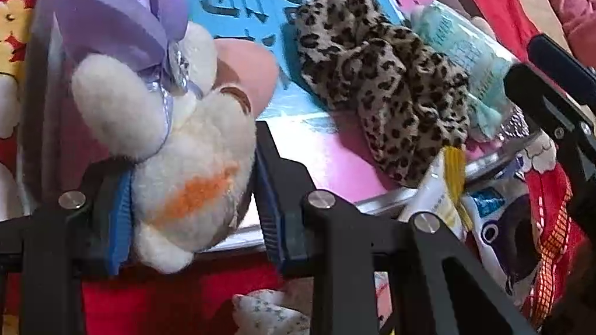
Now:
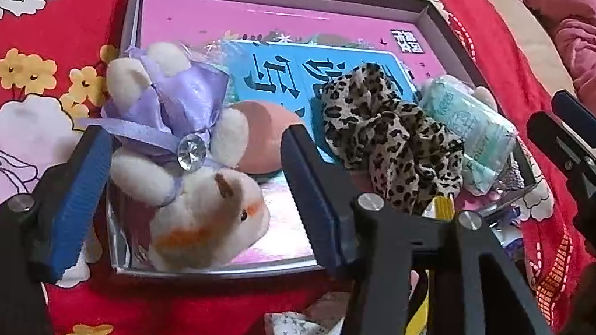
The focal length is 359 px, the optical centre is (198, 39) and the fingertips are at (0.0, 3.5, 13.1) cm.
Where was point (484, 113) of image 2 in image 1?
[487, 45]
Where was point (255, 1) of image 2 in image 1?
out of view
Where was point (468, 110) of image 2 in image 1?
[469, 40]
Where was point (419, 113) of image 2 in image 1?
[415, 41]
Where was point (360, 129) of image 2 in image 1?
[343, 60]
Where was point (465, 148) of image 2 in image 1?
[470, 84]
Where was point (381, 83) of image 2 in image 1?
[366, 3]
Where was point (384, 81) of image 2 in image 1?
[369, 1]
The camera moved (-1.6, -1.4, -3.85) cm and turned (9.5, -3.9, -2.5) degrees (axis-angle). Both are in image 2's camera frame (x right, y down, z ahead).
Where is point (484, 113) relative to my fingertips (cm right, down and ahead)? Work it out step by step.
Match in image 1: (487, 45)
Lens distortion: too large to triangulate
Estimated depth ≈ 17.9 cm
Right of the camera ≈ 19.0 cm
Down from the camera ≈ 5.0 cm
Offset = (right, down, depth) − fingertips = (19.0, 5.0, 17.9) − (0.0, 3.5, 13.1) = (19.0, 1.5, 4.8) cm
Would closing now pinch that exact spot? no
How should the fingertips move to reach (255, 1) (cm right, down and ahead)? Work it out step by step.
Match in image 1: out of view, so can't triangulate
Estimated depth ≈ 30.5 cm
Right of the camera = (x − centre x) × depth / focal length = (255 − 198) × 30.5 / 359 = 4.8 cm
Down from the camera = (y − centre y) × depth / focal length = (1 − 39) × 30.5 / 359 = -3.2 cm
Offset = (right, down, depth) − fingertips = (4.8, -3.2, 30.5) − (0.0, 3.5, 13.1) = (4.8, -6.7, 17.4) cm
Would closing now pinch that exact spot? no
